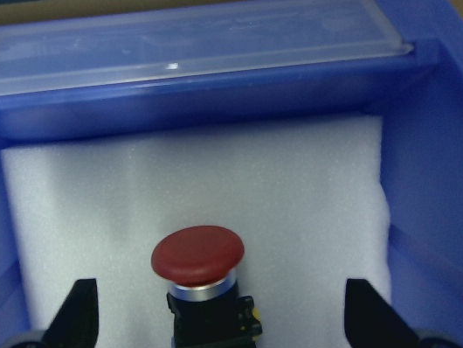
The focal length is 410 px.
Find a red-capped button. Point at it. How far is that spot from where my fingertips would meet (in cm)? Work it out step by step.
Where the fingertips would meet: at (225, 287), depth ≈ 16.0 cm
Red-capped button: at (197, 255), depth ≈ 15.8 cm
Ahead = object depth - fingertip depth = 15.8 - 16.0 = -0.2 cm
Right of the fingertips ≈ -1.1 cm
Down from the fingertips ≈ -1.3 cm
Distance = √(ahead² + right² + down²) = √((-0.2)² + (-1.1)² + (-1.3)²) = 1.7 cm
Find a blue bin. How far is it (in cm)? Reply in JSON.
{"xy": [384, 52], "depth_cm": 14.0}
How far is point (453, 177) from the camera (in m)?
0.14
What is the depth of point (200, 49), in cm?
14.5
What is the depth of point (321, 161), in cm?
18.1
